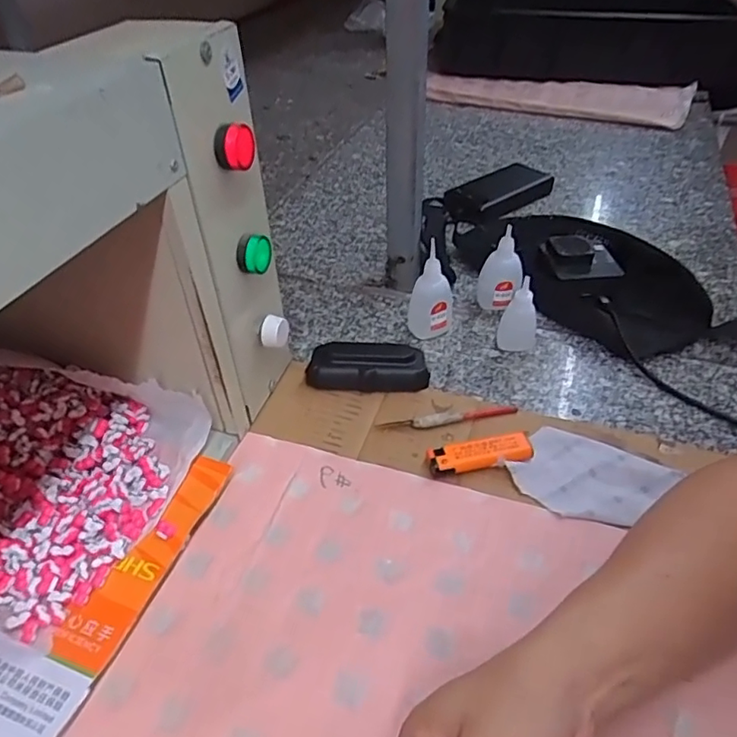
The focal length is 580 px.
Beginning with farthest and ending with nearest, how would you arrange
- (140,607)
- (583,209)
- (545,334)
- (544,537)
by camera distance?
1. (583,209)
2. (545,334)
3. (544,537)
4. (140,607)

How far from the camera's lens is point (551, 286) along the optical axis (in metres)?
0.589

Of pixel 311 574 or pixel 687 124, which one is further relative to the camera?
pixel 687 124

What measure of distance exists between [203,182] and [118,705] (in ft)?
0.995

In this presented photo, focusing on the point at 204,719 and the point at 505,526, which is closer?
the point at 204,719

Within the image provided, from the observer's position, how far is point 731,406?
48.6 cm

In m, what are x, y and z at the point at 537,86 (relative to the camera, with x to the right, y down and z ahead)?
(0.293, -0.489, 0.998)

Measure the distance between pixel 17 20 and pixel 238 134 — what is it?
384mm

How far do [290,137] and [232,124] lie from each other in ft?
1.974

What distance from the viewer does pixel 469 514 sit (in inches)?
16.26

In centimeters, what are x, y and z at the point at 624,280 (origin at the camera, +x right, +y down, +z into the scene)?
(26.0, -8.9, 58.5)

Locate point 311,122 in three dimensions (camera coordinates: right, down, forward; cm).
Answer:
(-9.4, -40.4, 94.6)

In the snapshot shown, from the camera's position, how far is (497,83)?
3.325 ft

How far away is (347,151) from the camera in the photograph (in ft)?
2.899

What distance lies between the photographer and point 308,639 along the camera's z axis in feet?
1.148

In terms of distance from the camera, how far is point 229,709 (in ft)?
1.043

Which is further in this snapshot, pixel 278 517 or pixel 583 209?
pixel 583 209

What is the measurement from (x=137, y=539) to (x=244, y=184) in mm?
251

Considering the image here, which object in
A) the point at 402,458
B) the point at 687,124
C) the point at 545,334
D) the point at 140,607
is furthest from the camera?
the point at 687,124

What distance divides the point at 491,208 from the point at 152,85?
0.516 metres

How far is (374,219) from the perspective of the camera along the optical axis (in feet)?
2.447

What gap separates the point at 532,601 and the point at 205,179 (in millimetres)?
331

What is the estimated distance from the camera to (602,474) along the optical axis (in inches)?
16.89
